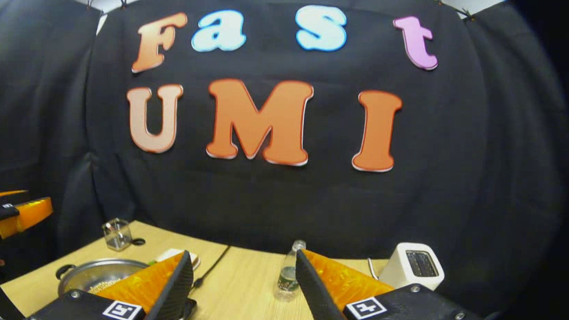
| range to the point at [327, 270] | 4.0 inches |
| depth to the point at [318, 310] | 3.2 inches |
| the point at [308, 276] observed depth | 3.9 inches |
| camera range to the point at [145, 300] | 2.4 inches |
